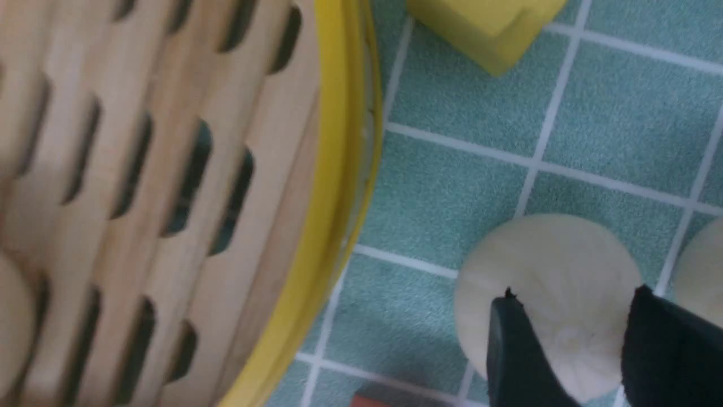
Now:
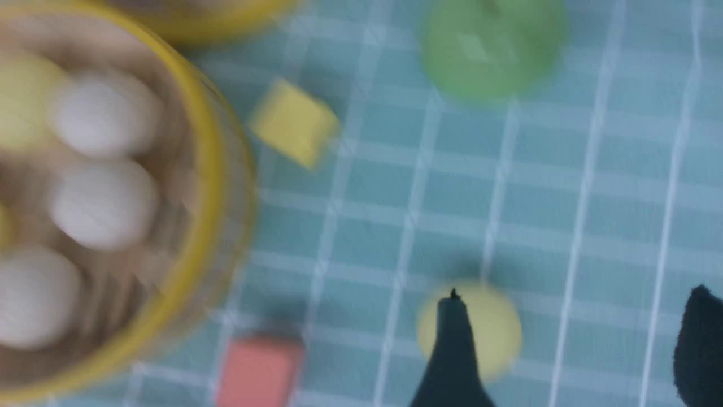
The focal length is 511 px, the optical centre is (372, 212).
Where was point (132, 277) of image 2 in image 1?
[128, 301]
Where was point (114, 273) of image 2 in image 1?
[89, 291]
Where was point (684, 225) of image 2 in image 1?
out of view
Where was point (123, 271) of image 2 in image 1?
[108, 287]
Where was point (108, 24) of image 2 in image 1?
out of view
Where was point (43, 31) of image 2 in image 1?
out of view
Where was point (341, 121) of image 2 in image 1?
out of view
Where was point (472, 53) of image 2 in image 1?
out of view
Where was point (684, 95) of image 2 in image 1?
out of view
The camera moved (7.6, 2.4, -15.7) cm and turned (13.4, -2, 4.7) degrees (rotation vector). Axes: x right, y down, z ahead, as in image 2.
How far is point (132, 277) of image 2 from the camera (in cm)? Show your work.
Match in image 1: (128, 301)
Lens distortion: small
Without the rotation = (128, 301) rotated by (-13.4, 2, -4.7) degrees = (146, 450)
Disparity in y = 450 - 277 = 173 px
Pixels from centre = 450 - 212 = 238 px
Depth = (focal length × move down - pixels from centre × move ahead) / disparity = (511 × 2.4 - 238 × (-15.7)) / 173 = (1226.4 - (-3736.6)) / 173 = 4963 / 173 = 28.7 cm
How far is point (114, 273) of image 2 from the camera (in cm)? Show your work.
Match in image 1: (89, 291)
Lens distortion: small
Without the rotation = (89, 291) rotated by (-13.4, 2, -4.7) degrees = (105, 442)
Disparity in y = 442 - 273 = 169 px
Pixels from centre = 442 - 212 = 230 px
Depth = (focal length × move down - pixels from centre × move ahead) / disparity = (511 × 2.4 - 230 × (-15.7)) / 169 = (1226.4 - (-3611)) / 169 = 4837.4 / 169 = 28.6 cm
